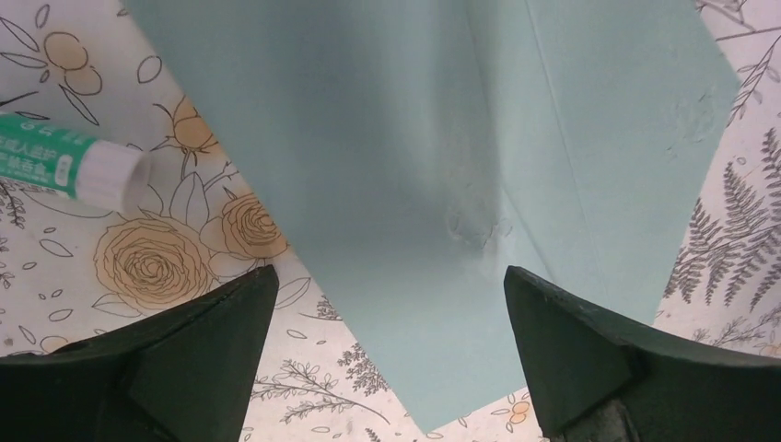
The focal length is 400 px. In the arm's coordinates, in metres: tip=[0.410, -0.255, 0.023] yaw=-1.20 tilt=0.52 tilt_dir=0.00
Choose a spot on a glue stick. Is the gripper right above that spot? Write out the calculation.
Glue stick: at (55, 158)
Going straight down, the gripper lands at: (381, 262)
Gap right in the picture ≈ -0.093 m
Gap up in the picture ≈ 0.050 m
Picture right, in the arm's axes = (cos(yaw), sin(yaw)) = (cos(-1.20), sin(-1.20)) = (0.362, -0.932)
Picture up, in the arm's axes = (-sin(yaw), cos(yaw)) = (0.932, 0.362)
Move = gap right × picture right + gap up × picture up = -0.093 × (0.362, -0.932) + 0.050 × (0.932, 0.362) = (0.013, 0.105) m
Target = tip + move = (0.410, -0.255) + (0.013, 0.105) = (0.423, -0.150) m
Distance to move = √(0.013² + 0.105²) = 0.106 m
Lined up (within 0.02 m)? 0.106 ≥ 0.02, so no
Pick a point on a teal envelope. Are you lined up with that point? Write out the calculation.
Teal envelope: at (462, 137)
Going straight down, the gripper lands at: (381, 262)
Gap right in the picture ≈ 0.030 m
Gap up in the picture ≈ 0.049 m
Picture right, in the arm's axes = (cos(yaw), sin(yaw)) = (cos(-1.20), sin(-1.20)) = (0.362, -0.932)
Picture up, in the arm's axes = (-sin(yaw), cos(yaw)) = (0.932, 0.362)
Move = gap right × picture right + gap up × picture up = 0.030 × (0.362, -0.932) + 0.049 × (0.932, 0.362) = (0.057, -0.010) m
Target = tip + move = (0.410, -0.255) + (0.057, -0.010) = (0.467, -0.265) m
Distance to move = √(0.057² + (-0.010)²) = 0.058 m
Lined up (within 0.02 m)? 0.058 ≥ 0.02, so no
